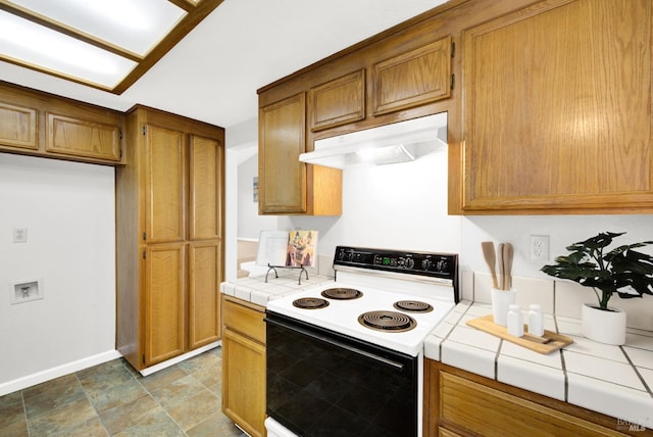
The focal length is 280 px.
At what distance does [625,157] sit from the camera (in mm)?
910

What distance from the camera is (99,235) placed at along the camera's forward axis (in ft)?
8.68

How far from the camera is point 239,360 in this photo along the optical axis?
170 cm

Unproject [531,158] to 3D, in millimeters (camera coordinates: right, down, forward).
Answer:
(773, -226, 1064)

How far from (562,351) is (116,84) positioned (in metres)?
2.88

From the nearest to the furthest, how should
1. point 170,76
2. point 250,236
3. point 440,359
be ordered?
point 440,359 → point 170,76 → point 250,236

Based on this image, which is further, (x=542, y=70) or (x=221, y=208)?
(x=221, y=208)

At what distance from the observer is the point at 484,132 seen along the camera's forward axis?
1.16 m

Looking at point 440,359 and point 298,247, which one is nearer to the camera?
point 440,359

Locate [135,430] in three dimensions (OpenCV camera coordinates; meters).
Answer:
(-1.24, 1.38, 1.83)

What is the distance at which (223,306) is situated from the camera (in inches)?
71.6

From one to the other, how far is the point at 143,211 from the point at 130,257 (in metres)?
0.46

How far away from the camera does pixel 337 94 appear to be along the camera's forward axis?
5.32 ft

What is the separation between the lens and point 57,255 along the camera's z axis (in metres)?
2.43

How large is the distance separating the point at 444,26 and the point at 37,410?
11.5 ft

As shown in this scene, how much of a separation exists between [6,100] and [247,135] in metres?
1.65

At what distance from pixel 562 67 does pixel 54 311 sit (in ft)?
12.3

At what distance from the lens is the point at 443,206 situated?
1524 mm

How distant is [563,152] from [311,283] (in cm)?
143

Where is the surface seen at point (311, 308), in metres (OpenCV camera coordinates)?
(-0.07, 0.44, 1.36)

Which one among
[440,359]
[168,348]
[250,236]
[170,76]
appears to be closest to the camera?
[440,359]

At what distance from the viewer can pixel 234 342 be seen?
1.73m
